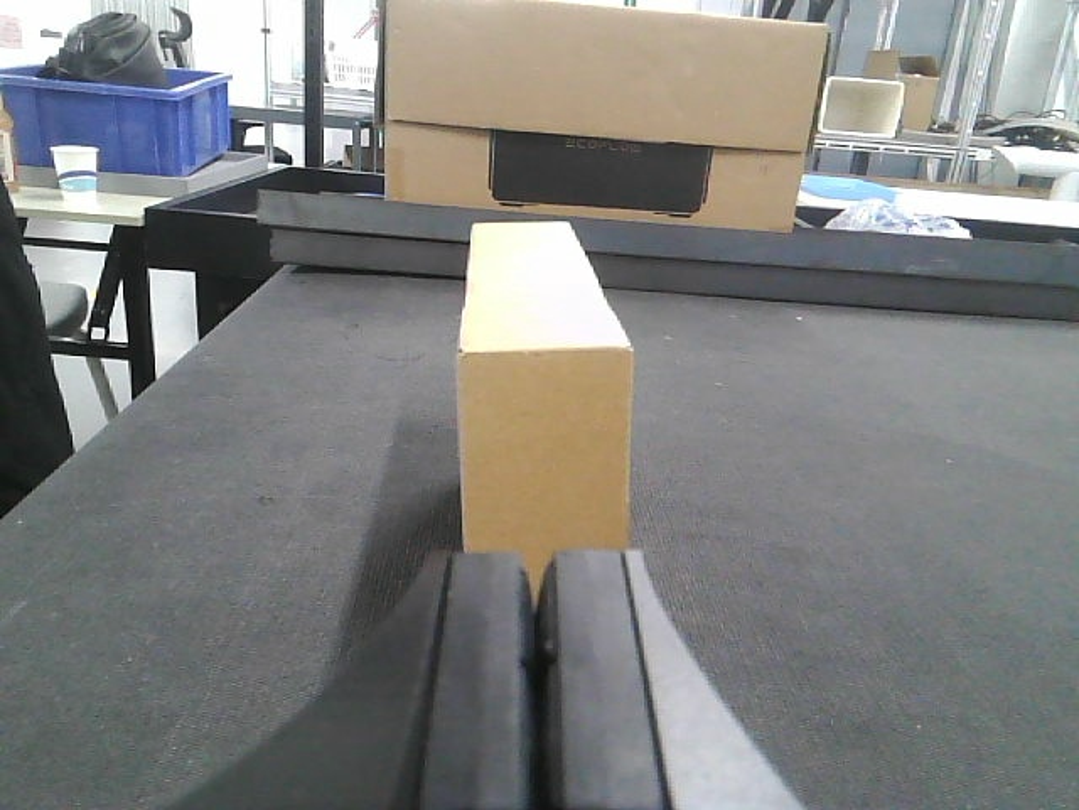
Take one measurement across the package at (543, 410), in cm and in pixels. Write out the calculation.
Real size ≈ 5.2 cm
Opposite edges: (459, 410), (631, 410)
Apparent size = 631 - 459 = 172 px
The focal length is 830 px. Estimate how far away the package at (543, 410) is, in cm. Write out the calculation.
Depth = focal length · real size / apparent size = 830 · 5.2 / 172 = 25.1 cm
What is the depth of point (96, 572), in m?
0.387
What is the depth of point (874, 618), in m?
0.405
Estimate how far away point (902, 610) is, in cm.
41.4
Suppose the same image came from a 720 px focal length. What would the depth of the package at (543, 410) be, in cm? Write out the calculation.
Depth = focal length · real size / apparent size = 720 · 5.2 / 172 = 21.8 cm
